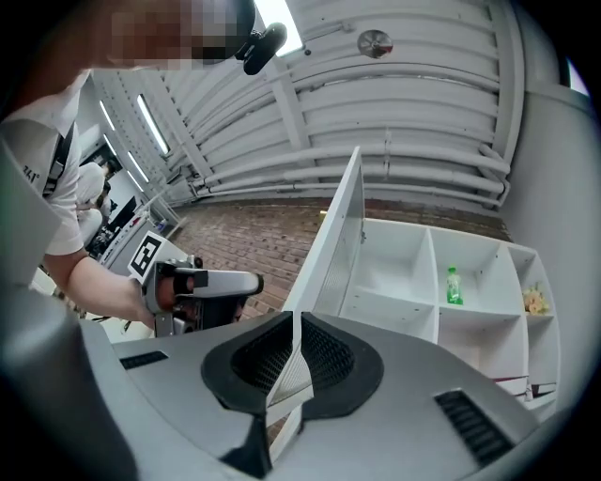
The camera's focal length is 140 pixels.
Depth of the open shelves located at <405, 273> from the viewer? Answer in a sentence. The open shelves located at <405, 273> lies at roughly 583 millimetres from the camera.
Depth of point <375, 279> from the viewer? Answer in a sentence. Point <375, 279> lies at roughly 621 millimetres from the camera.
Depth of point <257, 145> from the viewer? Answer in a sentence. Point <257, 145> lies at roughly 1529 millimetres from the camera.
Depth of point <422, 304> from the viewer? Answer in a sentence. Point <422, 304> lies at roughly 302 millimetres from the camera.
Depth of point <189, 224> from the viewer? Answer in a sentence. Point <189, 224> lies at roughly 2001 millimetres from the camera.
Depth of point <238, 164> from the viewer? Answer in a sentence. Point <238, 164> lies at roughly 1893 millimetres from the camera.
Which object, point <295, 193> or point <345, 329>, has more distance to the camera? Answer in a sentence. Between point <295, 193> and point <345, 329>, the object deeper in the scene is point <295, 193>.
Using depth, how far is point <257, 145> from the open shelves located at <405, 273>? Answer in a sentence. The Euclidean distance from point <257, 145> to the open shelves located at <405, 273> measures 1941 millimetres.
